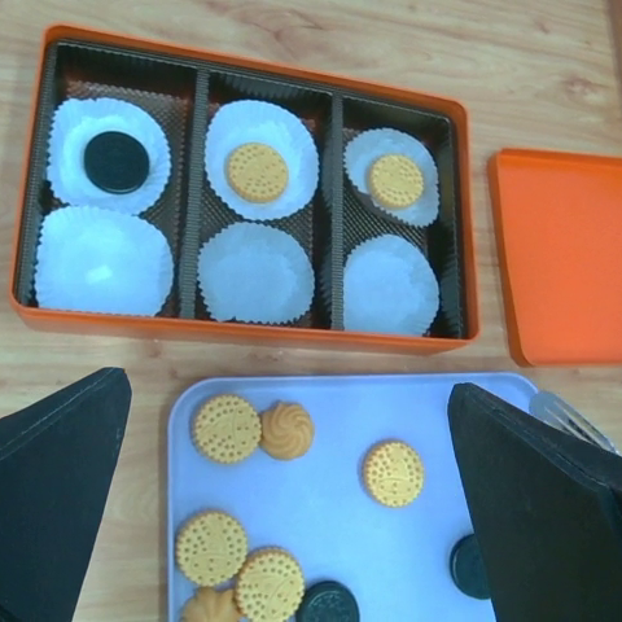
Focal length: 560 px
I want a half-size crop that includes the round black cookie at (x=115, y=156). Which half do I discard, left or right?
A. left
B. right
B.

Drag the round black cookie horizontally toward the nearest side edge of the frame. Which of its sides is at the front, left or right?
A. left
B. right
A.

